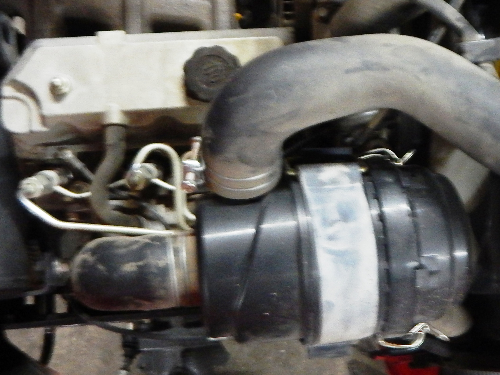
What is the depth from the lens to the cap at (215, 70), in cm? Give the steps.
Edge pixels: (226, 48), (187, 95)
Actual size across the view: about 5.1 cm
Size in pixels = sqrt((226 - 187)^2 + (95 - 48)^2) = 61 px
Focal length: about 690 px
Distance from the camera = focal length * actual size / size in pixels = 690 * 5.1 / 61 = 57.7 cm
